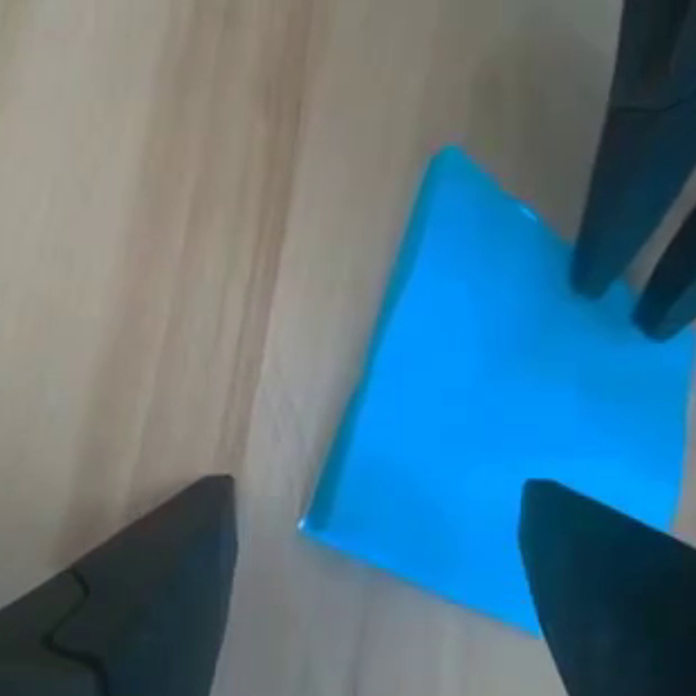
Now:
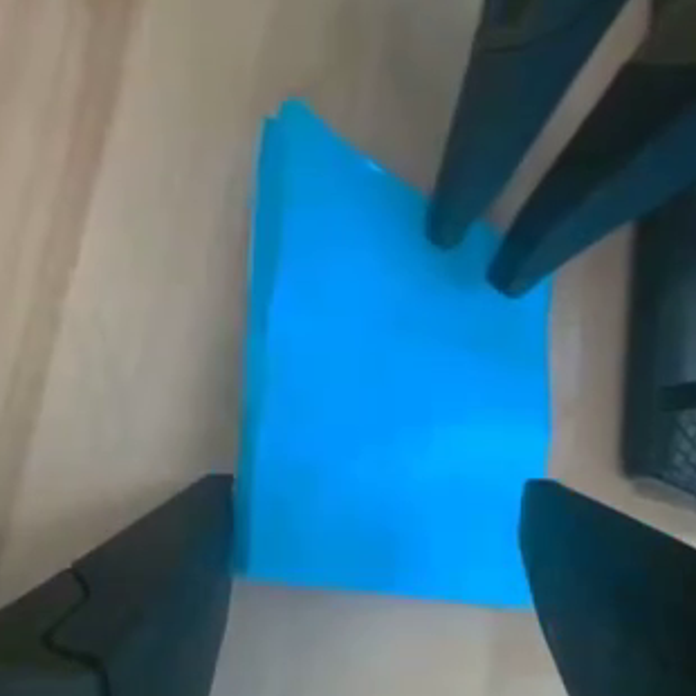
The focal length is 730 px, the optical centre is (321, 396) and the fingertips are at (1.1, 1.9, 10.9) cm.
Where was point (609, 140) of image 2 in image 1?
out of view
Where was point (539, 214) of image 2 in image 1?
[682, 263]
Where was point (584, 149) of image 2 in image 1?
out of view
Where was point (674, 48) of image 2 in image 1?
out of view
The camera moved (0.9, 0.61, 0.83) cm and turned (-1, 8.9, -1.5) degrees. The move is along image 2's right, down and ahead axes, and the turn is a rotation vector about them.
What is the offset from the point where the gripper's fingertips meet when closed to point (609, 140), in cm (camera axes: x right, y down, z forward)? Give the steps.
Match in image 1: out of view, so can't triangulate
Depth by eye ≈ 12.3 cm
Right of the camera = (x − centre x) × depth ÷ focal length = (609 − 321) × 12.3 ÷ 730 = 4.9 cm
Down from the camera = (y − centre y) × depth ÷ focal length = (140 − 396) × 12.3 ÷ 730 = -4.3 cm
Offset = (right, down, depth) − fingertips = (4.9, -4.3, 12.3) − (1.1, 1.9, 10.9) = (3.8, -6.2, 1.4) cm
Between the fingers? no
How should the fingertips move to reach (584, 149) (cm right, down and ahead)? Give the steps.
Match in image 1: out of view, so can't triangulate
Depth by eye ≈ 12.7 cm
Right of the camera = (x − centre x) × depth ÷ focal length = (584 − 321) × 12.7 ÷ 730 = 4.6 cm
Down from the camera = (y − centre y) × depth ÷ focal length = (149 − 396) × 12.7 ÷ 730 = -4.3 cm
Offset = (right, down, depth) − fingertips = (4.6, -4.3, 12.7) − (1.1, 1.9, 10.9) = (3.5, -6.2, 1.8) cm
Between the fingers? no
